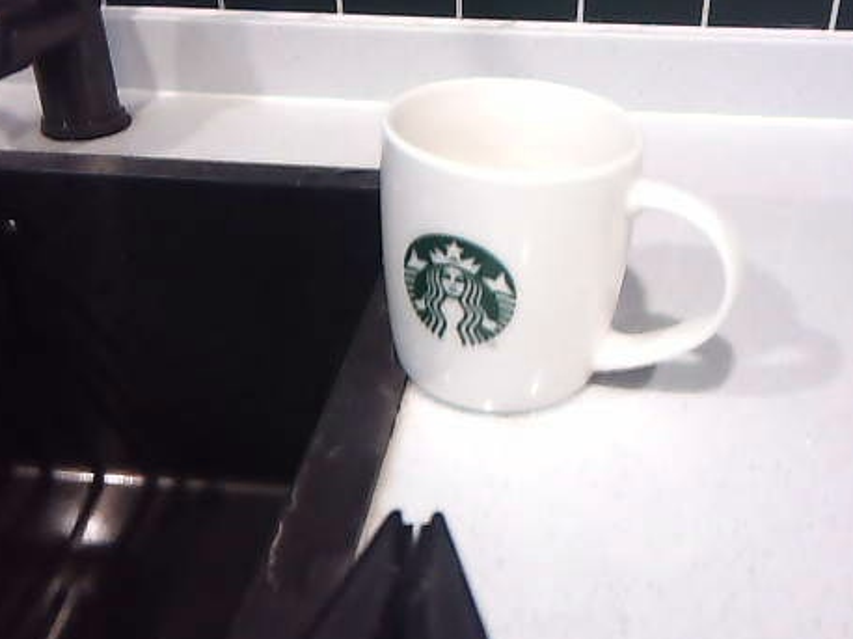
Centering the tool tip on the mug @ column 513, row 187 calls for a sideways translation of 0.3 inches to the right.
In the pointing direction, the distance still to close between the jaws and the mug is 6.0 inches.
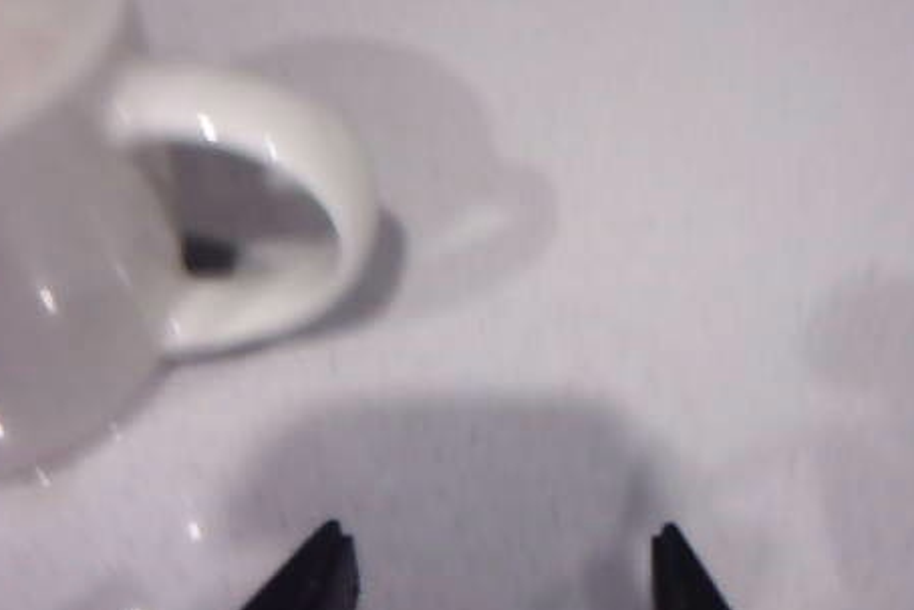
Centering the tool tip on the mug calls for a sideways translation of 3.5 inches to the left.
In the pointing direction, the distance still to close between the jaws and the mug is 2.8 inches.
